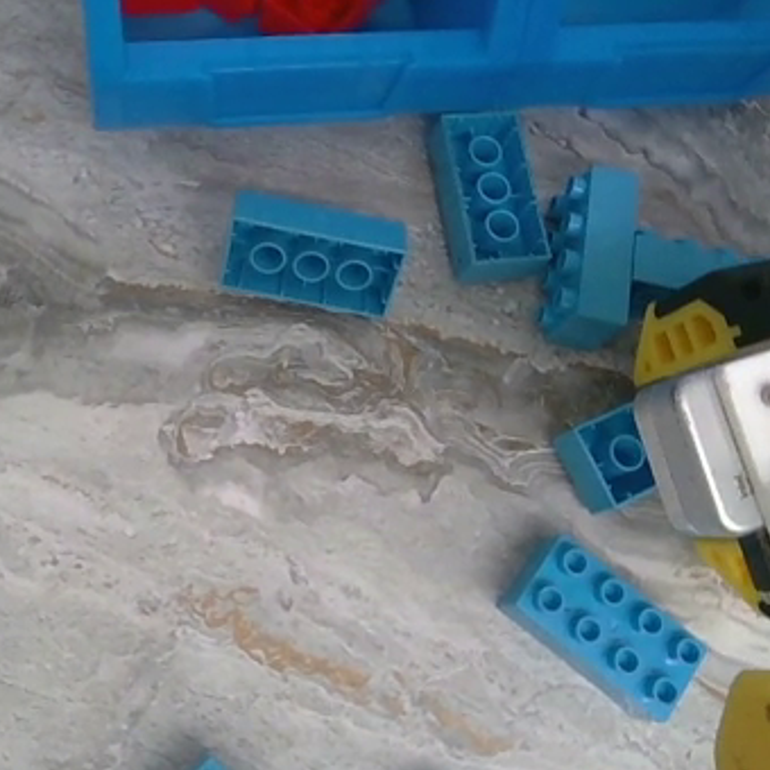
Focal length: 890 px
To reach the light blue lego at (594, 216), which vertical direction in the picture must the light blue brick at (567, 599) travel?
A. down B. up
Answer: B
Is the light blue brick at (567, 599) thinner than 0.05m in width?
A. No B. Yes
Answer: B
Does the light blue lego at (594, 216) measure more than 0.01m in width?
A. No B. Yes
Answer: B
